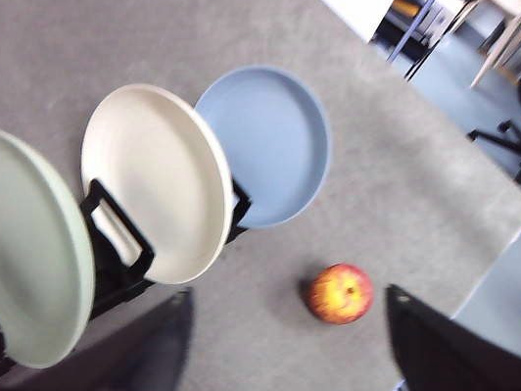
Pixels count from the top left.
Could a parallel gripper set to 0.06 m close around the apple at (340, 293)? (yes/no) No
